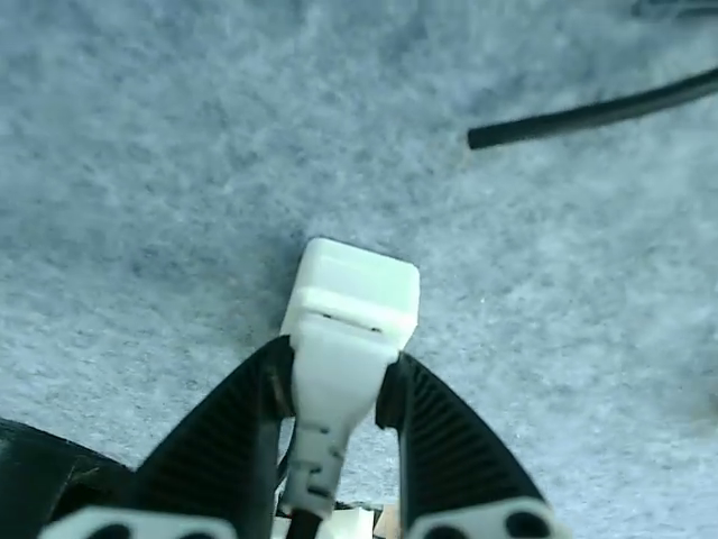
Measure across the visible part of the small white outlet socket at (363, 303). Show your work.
Real span ~ 2.8 cm
Edge pixels: (295, 283), (418, 319)
Apparent span = sqrt((418 - 295)**2 + (319 - 283)**2) = 128 px
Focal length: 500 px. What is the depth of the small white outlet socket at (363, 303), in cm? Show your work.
Depth = focal length * real span / apparent span = 500 * 2.8 / 128 = 10.9 cm
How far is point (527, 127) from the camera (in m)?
0.092
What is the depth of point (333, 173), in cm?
10.4
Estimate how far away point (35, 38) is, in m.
0.089
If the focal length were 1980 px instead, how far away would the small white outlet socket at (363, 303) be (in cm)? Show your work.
Depth = focal length * real span / apparent span = 1980 * 2.8 / 128 = 43.3 cm
